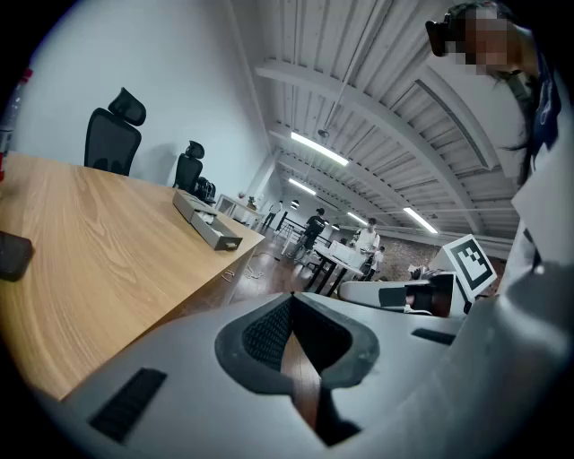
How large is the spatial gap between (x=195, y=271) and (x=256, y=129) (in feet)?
11.219

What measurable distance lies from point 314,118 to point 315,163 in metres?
1.943

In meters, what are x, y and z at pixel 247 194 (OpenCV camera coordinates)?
(-1.338, -1.069, 4.212)

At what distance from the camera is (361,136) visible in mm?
2109

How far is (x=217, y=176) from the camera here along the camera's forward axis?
2.404m

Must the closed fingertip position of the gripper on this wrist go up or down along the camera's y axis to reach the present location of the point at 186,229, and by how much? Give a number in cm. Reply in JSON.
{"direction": "up", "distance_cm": 4.3}

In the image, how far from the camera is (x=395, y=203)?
3.135 meters

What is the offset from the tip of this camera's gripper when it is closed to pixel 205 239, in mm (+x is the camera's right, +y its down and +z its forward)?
(-292, -10, 307)

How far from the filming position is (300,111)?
226.2cm

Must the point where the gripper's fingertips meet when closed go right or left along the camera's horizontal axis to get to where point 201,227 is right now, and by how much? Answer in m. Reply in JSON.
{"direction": "left", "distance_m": 0.321}

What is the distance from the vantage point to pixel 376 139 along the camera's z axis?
1973 mm

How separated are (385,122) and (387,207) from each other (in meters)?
3.772

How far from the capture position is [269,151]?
402.8cm

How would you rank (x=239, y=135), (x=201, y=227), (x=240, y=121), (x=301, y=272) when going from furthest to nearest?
1. (x=301, y=272)
2. (x=239, y=135)
3. (x=240, y=121)
4. (x=201, y=227)

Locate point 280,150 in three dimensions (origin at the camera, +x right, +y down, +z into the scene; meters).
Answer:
(-0.313, -2.659, 4.300)

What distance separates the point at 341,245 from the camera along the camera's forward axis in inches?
85.48

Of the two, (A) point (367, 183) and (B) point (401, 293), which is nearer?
(B) point (401, 293)

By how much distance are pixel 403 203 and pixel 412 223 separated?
1.700 m

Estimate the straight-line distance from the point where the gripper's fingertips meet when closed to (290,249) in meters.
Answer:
4.187

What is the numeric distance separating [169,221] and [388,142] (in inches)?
118.81

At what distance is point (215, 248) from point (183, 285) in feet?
0.668

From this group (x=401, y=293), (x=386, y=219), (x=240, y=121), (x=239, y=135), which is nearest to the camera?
(x=401, y=293)

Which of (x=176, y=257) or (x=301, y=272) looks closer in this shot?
(x=176, y=257)

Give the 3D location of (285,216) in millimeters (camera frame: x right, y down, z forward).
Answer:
(-134, -383, 4876)

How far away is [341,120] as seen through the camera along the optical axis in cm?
199.8

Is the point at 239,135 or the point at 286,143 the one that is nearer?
the point at 239,135

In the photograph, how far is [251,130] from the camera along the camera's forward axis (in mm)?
2527
